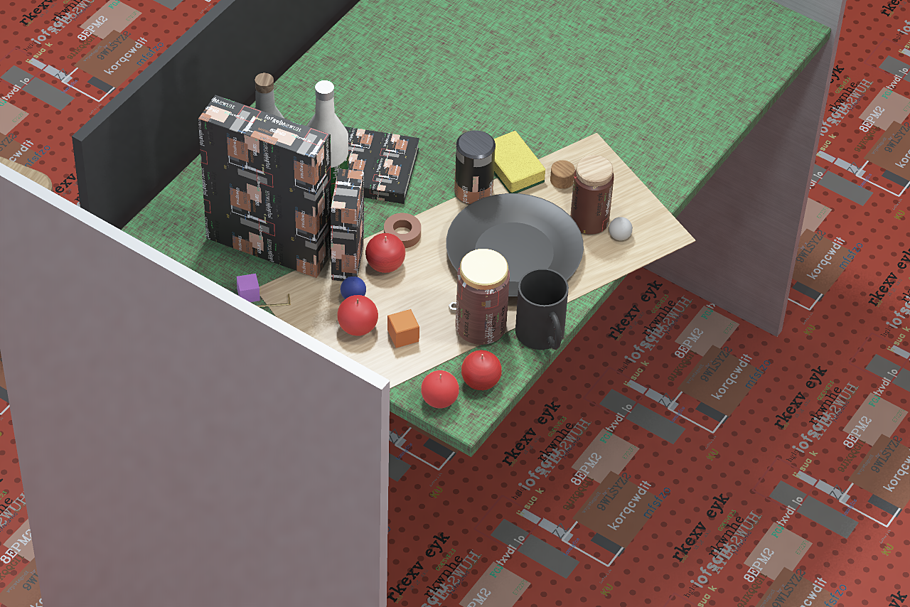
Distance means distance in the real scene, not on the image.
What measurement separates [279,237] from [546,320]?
0.468 metres

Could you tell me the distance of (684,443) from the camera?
5257mm

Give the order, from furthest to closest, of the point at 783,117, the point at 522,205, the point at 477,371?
1. the point at 783,117
2. the point at 522,205
3. the point at 477,371

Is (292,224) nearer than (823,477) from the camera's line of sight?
Yes

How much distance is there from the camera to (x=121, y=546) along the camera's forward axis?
14.712ft

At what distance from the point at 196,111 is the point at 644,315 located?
52.53 inches

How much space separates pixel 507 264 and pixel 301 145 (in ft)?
1.460

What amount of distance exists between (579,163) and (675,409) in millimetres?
1090

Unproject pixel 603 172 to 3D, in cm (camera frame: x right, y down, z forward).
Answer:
(24.7, -21.7, 433.7)

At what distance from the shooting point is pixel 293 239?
430.0 cm

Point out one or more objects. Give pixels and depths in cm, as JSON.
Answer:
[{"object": "mug", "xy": [542, 308], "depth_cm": 418.5}, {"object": "ball", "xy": [352, 287], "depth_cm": 428.6}]

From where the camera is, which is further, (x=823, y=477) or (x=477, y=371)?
(x=823, y=477)

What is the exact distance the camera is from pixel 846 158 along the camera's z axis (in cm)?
577.6

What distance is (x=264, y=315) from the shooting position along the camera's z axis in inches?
147.22

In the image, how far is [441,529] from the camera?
510.5cm

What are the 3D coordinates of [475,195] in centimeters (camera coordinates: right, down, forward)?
(3.4, -18.3, 444.2)

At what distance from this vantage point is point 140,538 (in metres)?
4.420

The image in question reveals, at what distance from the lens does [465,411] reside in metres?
4.181
